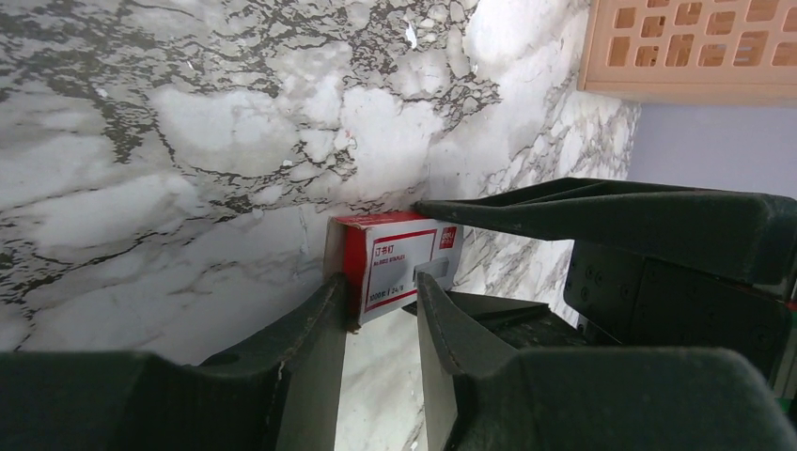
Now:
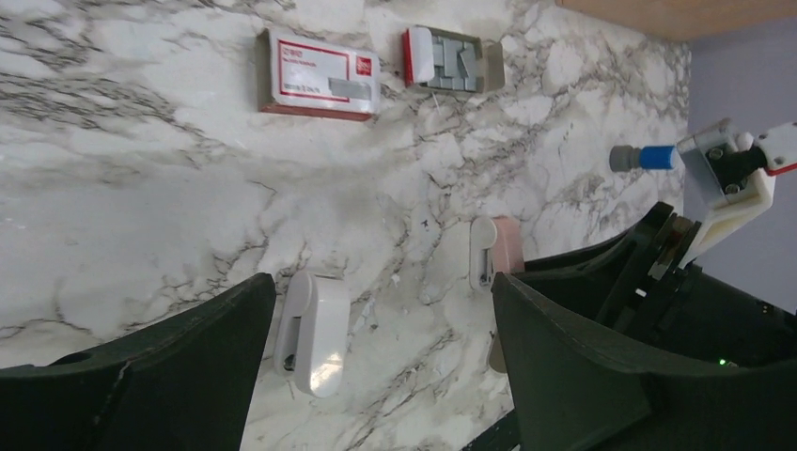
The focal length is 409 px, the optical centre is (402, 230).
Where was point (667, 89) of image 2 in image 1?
[623, 148]
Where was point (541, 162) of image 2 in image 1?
[540, 258]
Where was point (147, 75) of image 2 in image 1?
hidden
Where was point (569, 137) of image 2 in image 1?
hidden
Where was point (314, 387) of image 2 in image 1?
out of view
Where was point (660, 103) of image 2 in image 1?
[617, 163]
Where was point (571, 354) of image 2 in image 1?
on the gripper
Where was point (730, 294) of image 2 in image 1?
moved
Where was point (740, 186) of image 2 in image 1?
moved
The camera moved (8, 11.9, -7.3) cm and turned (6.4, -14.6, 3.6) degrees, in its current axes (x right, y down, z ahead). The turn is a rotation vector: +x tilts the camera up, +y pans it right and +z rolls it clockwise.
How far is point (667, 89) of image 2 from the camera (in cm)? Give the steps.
Match in image 1: (623, 148)
Lens distortion: small
Without the rotation = (623, 148) rotated by (-6.4, 14.6, -3.6) degrees = (771, 164)
Shift in x = 771 − 667 = 104 px
Pixels from centre = 771 − 402 = 369 px
Depth = (focal length × move right − pixels from centre × move ahead) / shift = (409 × 8 − 369 × (-7.3)) / 104 = (3272 − (-2693.7)) / 104 = 5965.7 / 104 = 57.4 cm
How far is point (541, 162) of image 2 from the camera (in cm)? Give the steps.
Match in image 1: (540, 258)
Lens distortion: small
Without the rotation = (540, 258) rotated by (-6.4, 14.6, -3.6) degrees = (677, 298)
Shift in x = 677 − 541 = 136 px
Pixels from centre = 677 − 402 = 275 px
Depth = (focal length × move right − pixels from centre × move ahead) / shift = (409 × 8 − 275 × (-7.3)) / 136 = (3272 − (-2007.5)) / 136 = 5279.5 / 136 = 38.8 cm
